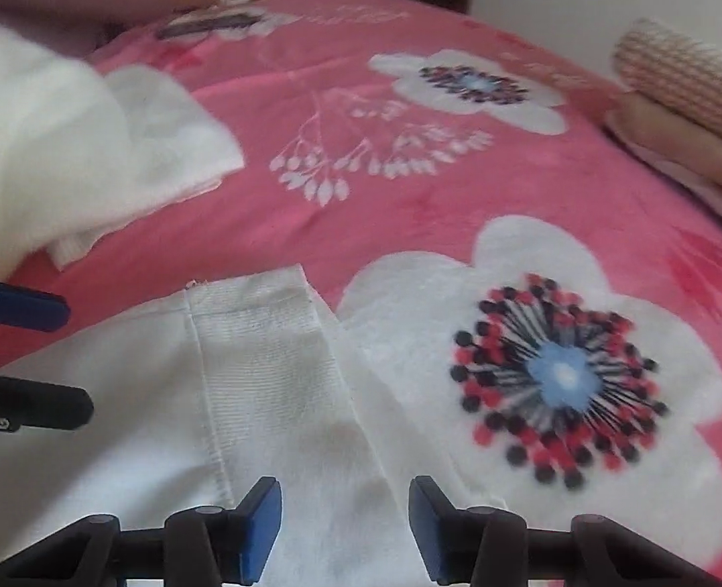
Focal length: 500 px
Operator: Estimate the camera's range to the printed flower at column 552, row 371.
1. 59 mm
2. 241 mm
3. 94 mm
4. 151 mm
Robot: 2
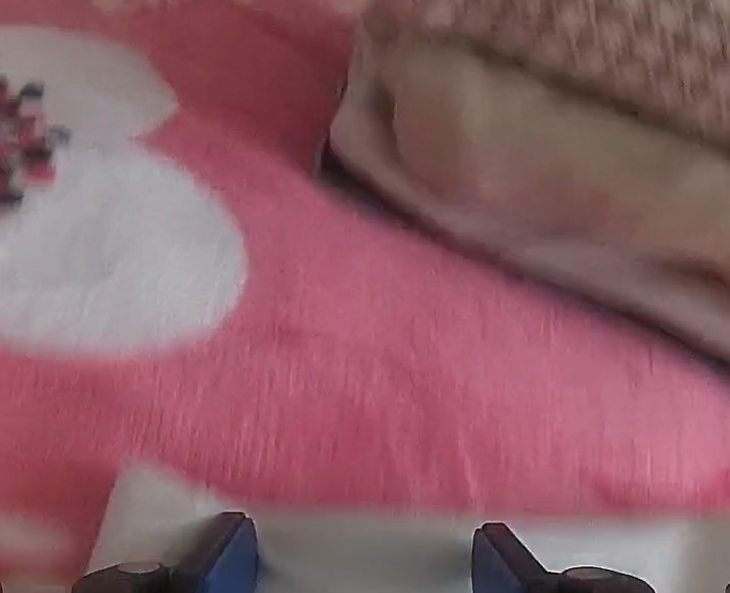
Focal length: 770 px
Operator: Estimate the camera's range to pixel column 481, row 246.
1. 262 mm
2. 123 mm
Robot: 1
